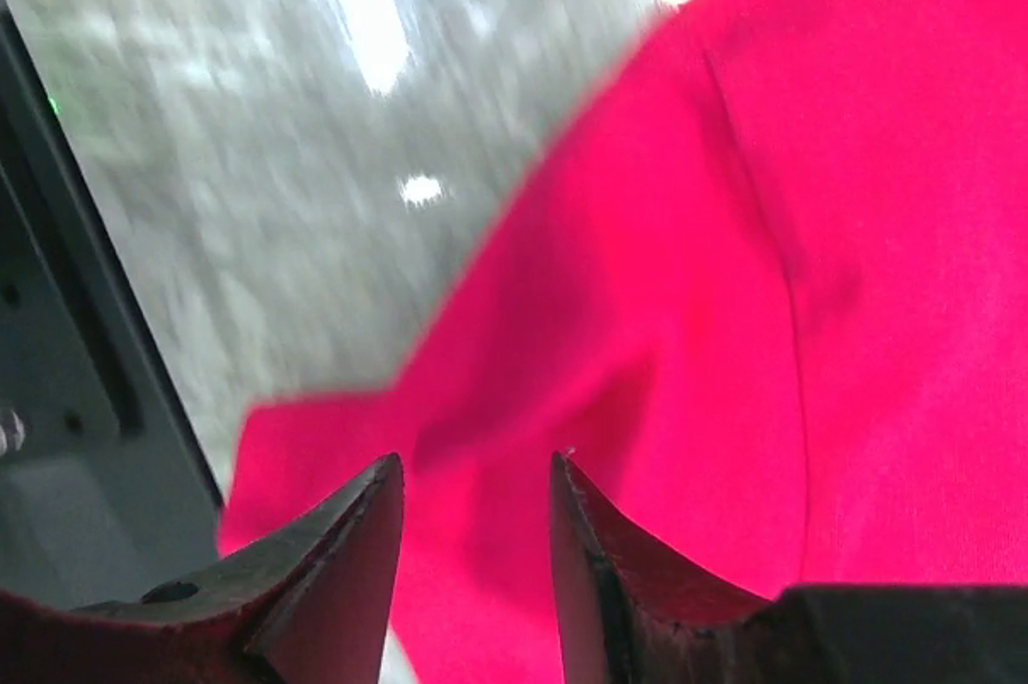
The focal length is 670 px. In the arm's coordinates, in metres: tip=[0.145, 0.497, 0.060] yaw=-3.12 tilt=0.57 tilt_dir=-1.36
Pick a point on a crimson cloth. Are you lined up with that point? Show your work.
Crimson cloth: at (746, 296)
Where the gripper would land: (497, 410)
Gap right in the picture ≈ 0.064 m
Gap up in the picture ≈ 0.034 m
Picture right, in the arm's axes = (cos(yaw), sin(yaw)) = (cos(-3.12), sin(-3.12)) = (-1.000, -0.022)
Picture up, in the arm's axes = (-sin(yaw), cos(yaw)) = (0.022, -1.000)
Move = gap right · picture right + gap up · picture up = 0.064 · (-1.000, -0.022) + 0.034 · (0.022, -1.000) = (-0.063, -0.035) m
New position = tip + move = (0.145, 0.497) + (-0.063, -0.035) = (0.082, 0.462) m
Length of the move = √((-0.063)² + (-0.035)²) = 0.072 m
Lined up (within 0.02 m)? 0.072 ≥ 0.02, so no
